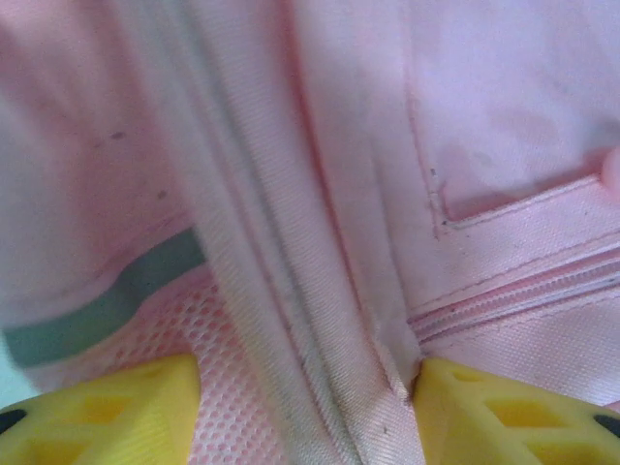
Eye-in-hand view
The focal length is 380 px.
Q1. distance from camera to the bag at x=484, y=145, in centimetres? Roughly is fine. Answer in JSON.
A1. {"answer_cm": 10}

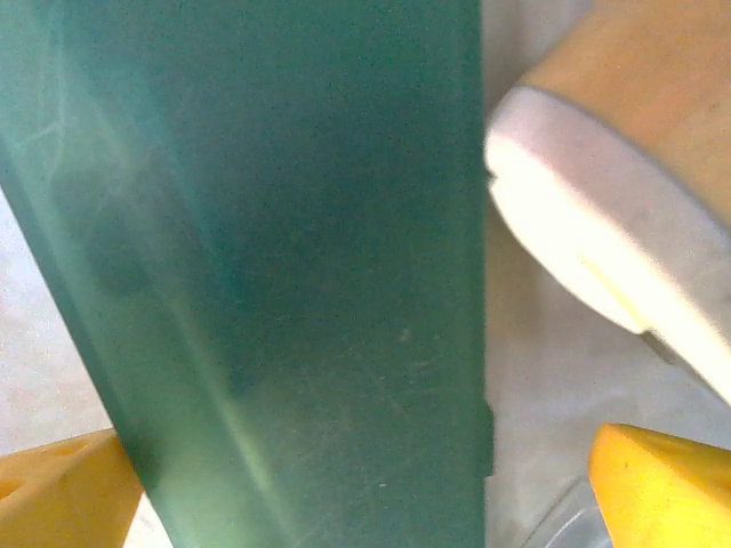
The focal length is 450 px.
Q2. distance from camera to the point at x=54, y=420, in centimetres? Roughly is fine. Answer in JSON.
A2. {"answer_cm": 11}

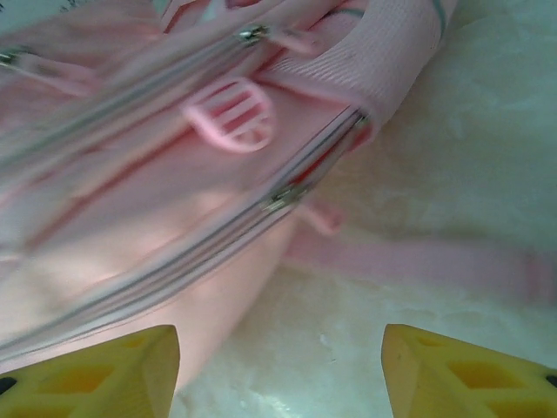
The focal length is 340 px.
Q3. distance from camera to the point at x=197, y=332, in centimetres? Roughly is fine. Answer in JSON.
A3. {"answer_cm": 17}

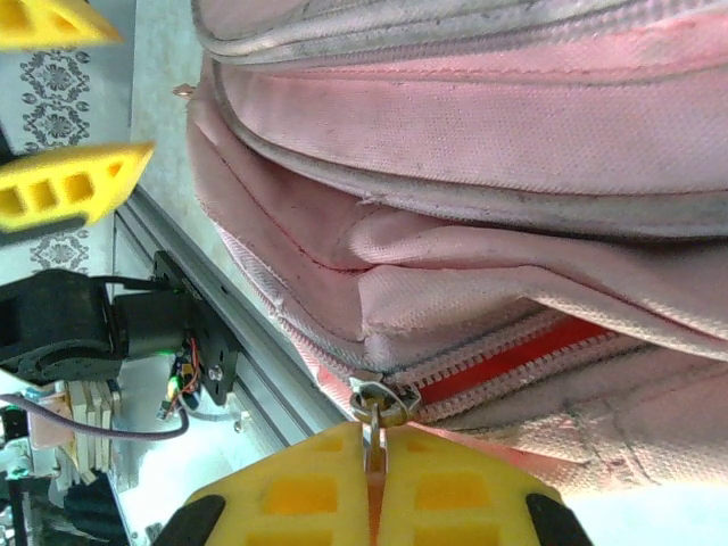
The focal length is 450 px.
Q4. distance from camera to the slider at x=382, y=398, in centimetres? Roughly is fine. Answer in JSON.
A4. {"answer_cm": 9}

